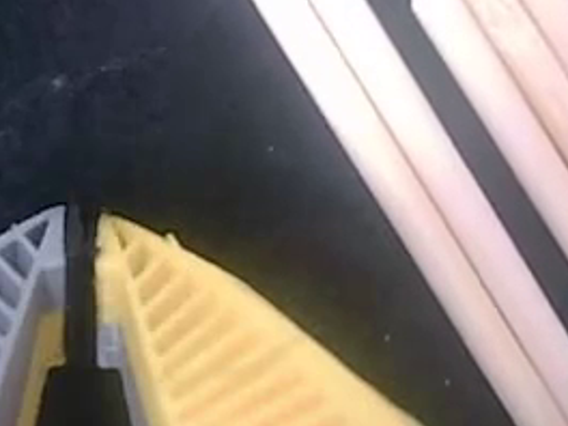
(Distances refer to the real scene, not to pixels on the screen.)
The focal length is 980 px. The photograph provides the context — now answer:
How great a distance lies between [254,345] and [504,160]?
1.69 inches

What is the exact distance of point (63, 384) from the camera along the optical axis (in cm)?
12.1

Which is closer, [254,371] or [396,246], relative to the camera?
[254,371]

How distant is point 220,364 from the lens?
10.1cm

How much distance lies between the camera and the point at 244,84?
0.401 feet

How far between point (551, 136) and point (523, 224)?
0.012 meters

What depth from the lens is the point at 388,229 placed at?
12.7 cm

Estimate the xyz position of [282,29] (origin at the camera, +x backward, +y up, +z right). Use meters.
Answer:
(-0.121, 0.023, 0.000)

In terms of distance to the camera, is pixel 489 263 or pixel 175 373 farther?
pixel 489 263

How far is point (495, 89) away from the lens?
0.405 feet

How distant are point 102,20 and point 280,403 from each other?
5.3 cm

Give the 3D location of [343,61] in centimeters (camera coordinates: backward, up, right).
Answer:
(-12.2, 1.9, 0.7)

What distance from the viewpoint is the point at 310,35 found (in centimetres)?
12.1

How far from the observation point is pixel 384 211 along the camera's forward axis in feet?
0.415

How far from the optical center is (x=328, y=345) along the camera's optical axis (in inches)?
5.11

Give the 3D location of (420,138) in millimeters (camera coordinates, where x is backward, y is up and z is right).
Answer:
(-124, 9, 17)

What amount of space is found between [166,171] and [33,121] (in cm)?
1.8

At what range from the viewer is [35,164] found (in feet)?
0.400

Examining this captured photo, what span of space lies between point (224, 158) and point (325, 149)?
1.3 centimetres

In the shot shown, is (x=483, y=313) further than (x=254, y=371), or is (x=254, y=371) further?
(x=483, y=313)
